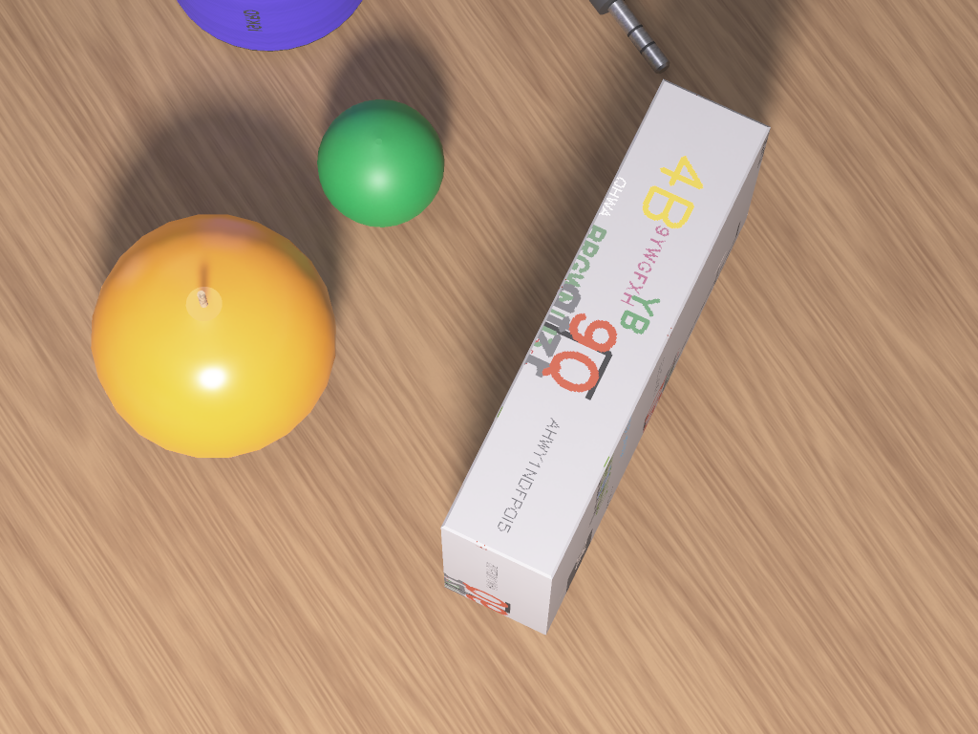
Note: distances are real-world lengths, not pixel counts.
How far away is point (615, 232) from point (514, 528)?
99mm

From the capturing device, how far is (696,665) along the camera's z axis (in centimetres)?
97.9

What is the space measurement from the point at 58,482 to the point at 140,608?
5.1 centimetres

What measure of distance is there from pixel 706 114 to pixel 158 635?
24.8 centimetres

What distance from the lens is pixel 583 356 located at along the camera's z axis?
35.85 inches

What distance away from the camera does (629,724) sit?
0.973 m

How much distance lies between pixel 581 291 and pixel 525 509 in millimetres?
71

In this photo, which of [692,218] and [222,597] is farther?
[222,597]

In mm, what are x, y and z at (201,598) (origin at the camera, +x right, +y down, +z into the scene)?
(-95, 76, 984)

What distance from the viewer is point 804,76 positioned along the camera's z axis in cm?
103.4

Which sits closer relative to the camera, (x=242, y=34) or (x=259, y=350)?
(x=259, y=350)

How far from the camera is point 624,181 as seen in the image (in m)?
0.926

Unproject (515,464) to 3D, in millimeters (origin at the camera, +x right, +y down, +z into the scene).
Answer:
(8, 29, 902)

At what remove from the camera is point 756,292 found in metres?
1.013

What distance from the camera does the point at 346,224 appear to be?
1019mm

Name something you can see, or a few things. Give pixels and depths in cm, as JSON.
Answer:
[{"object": "box", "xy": [602, 357], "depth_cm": 91.1}, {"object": "plug", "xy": [634, 32], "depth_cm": 102.8}]

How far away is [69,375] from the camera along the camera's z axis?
1005 mm
